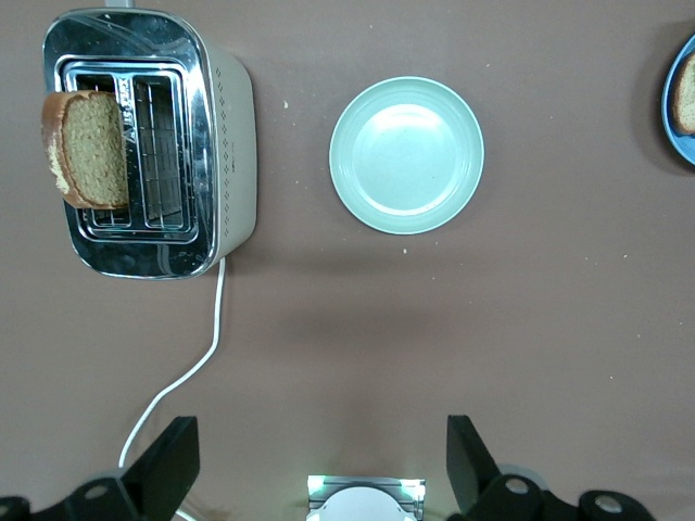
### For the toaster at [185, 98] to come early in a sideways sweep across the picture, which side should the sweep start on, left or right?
left

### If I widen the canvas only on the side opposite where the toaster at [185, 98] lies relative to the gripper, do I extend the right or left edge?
right

